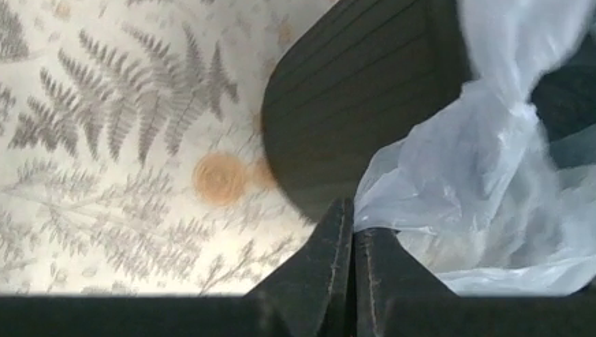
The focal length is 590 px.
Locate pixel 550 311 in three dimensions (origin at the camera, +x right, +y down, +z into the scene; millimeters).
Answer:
(15, 8, 33)

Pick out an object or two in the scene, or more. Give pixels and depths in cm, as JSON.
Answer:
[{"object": "bin", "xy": [372, 71], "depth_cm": 28.6}]

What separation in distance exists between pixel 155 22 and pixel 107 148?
0.098 meters

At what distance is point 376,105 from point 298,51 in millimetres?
138

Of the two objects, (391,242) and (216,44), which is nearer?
(391,242)

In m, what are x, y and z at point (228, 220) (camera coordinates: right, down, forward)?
(-0.049, 0.037, 0.443)

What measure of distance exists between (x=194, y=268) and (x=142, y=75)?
0.464ft

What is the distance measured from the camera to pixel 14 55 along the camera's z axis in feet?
1.308

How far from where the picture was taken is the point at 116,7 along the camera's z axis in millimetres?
427

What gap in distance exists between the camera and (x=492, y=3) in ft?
0.632

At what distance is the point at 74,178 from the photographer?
0.406 m

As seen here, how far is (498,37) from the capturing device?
0.187 metres

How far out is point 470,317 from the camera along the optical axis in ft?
0.109

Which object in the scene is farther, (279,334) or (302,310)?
(302,310)

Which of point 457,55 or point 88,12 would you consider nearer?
point 457,55

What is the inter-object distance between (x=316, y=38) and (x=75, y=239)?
7.99 inches

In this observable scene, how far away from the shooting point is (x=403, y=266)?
0.097m

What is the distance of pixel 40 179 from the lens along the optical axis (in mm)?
398
